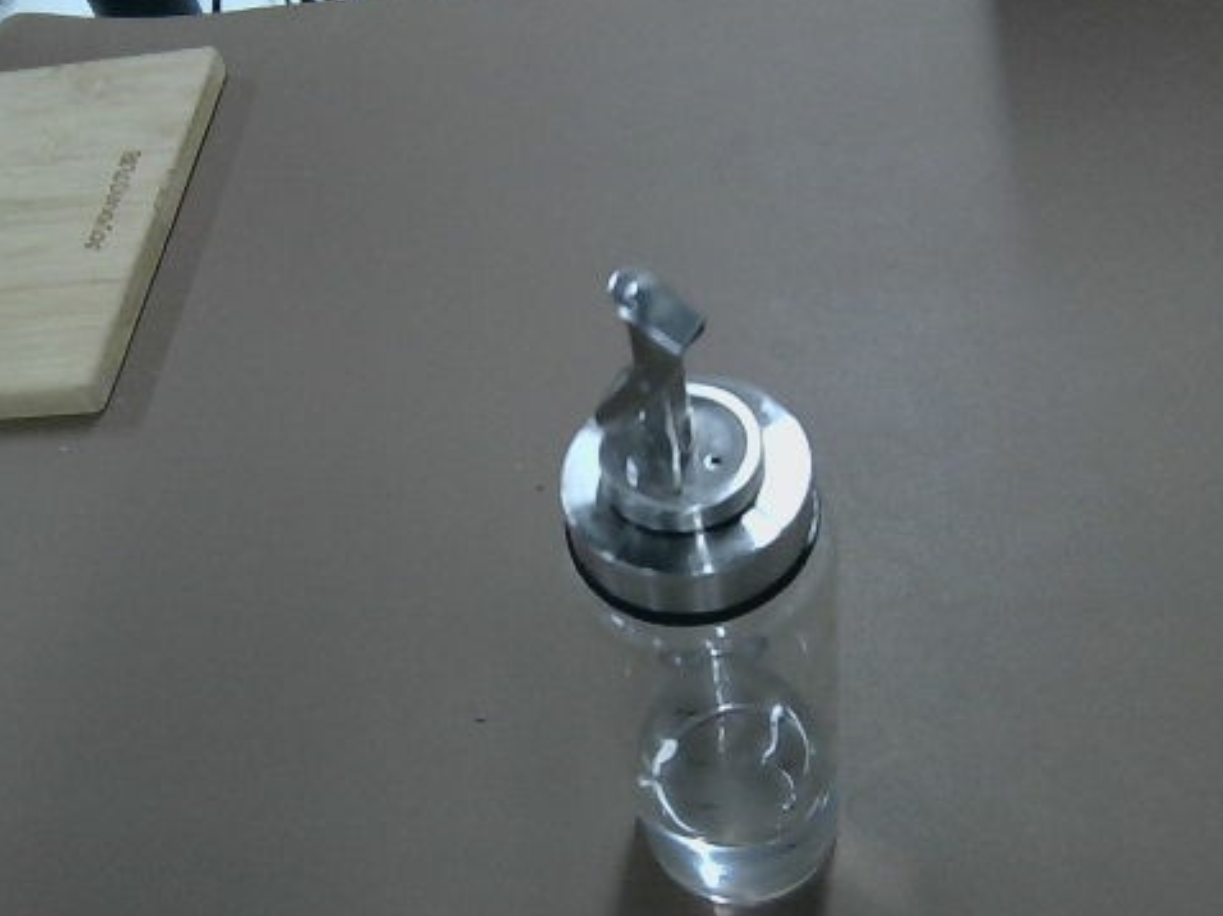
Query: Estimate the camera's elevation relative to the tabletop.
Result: 351 mm
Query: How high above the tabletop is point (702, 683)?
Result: 114 mm
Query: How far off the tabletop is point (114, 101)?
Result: 16 mm
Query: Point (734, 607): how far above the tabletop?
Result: 146 mm
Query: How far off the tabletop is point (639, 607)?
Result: 147 mm
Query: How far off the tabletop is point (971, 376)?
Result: 0 mm
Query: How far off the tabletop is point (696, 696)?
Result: 108 mm
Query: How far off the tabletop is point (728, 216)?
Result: 0 mm
